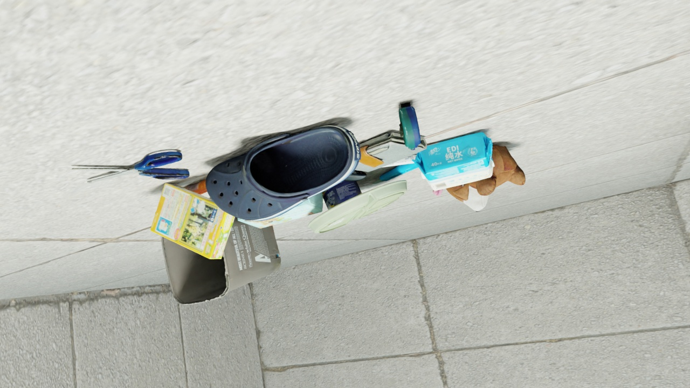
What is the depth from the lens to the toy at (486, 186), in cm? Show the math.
Edges: (456, 199), (508, 150)
Actual size across the view ≈ 14.9 cm
Size in the image = sqrt((508 - 456)^2 + (199 - 150)^2) = 71 px
Focal length ≈ 490 px
Distance = focal length * actual size / size in the image = 490 * 14.9 / 71 = 102.8 cm
